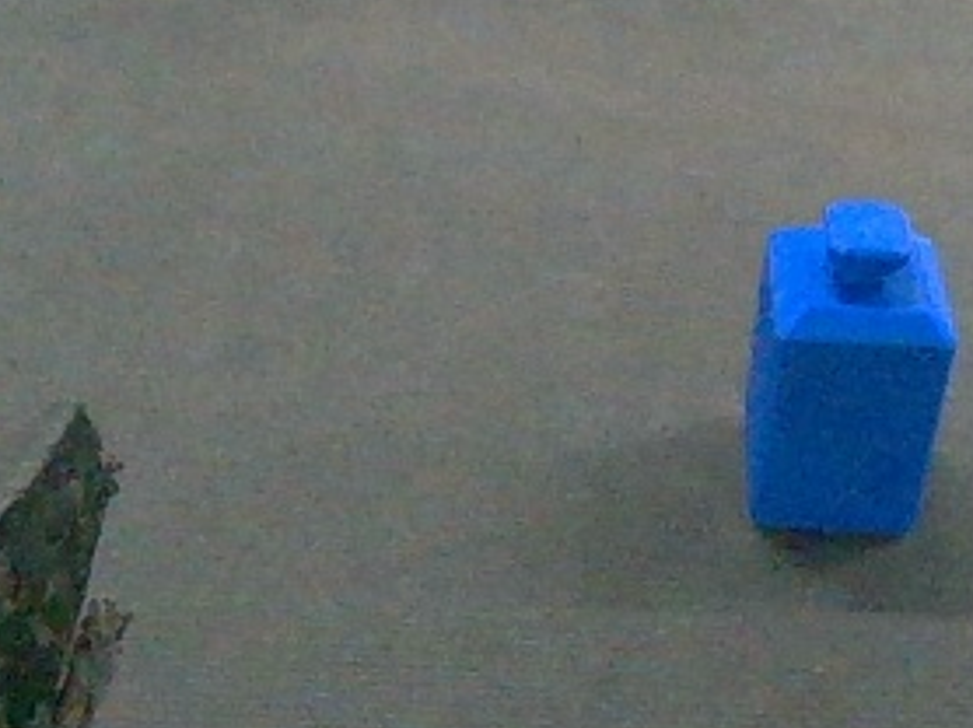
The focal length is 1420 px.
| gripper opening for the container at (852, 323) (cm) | 4.8 |
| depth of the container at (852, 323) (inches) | 13.9 |
